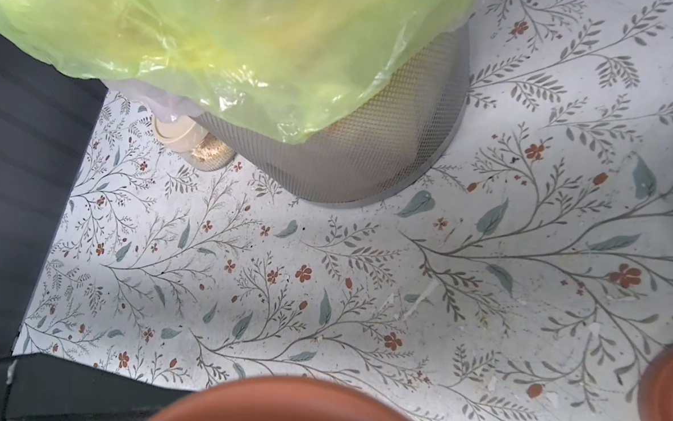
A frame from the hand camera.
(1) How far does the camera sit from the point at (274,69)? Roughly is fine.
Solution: Approximately 7 in.
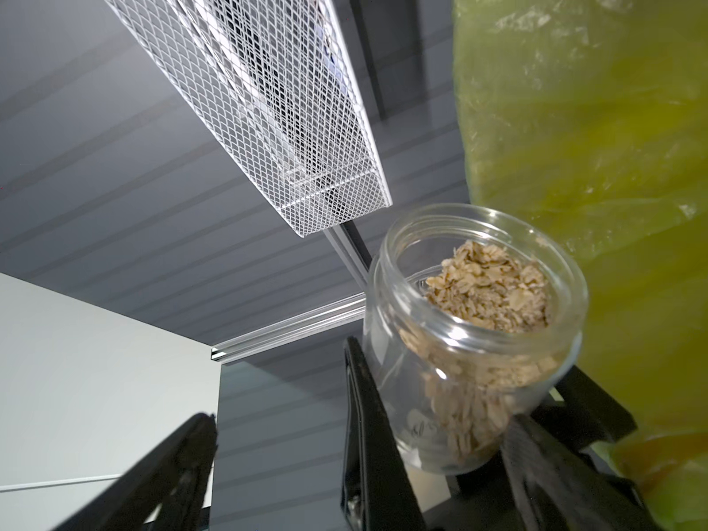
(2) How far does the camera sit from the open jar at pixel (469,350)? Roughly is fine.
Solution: Approximately 4 in.
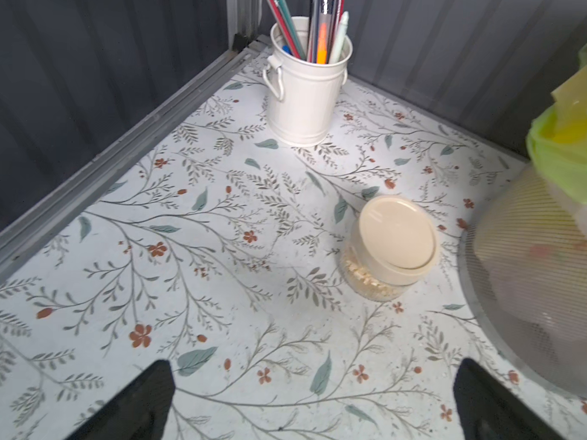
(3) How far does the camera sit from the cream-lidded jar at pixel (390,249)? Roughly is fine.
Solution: Approximately 10 in.
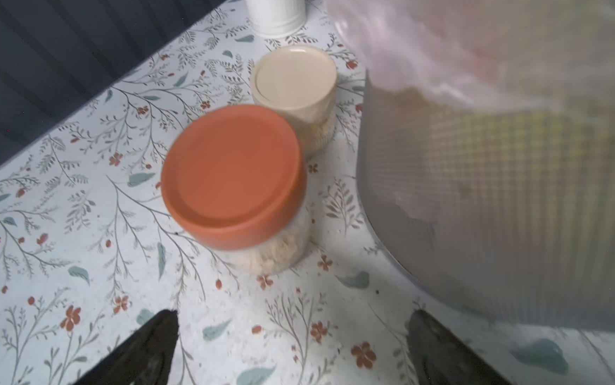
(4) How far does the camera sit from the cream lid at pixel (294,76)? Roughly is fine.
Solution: Approximately 8 in.
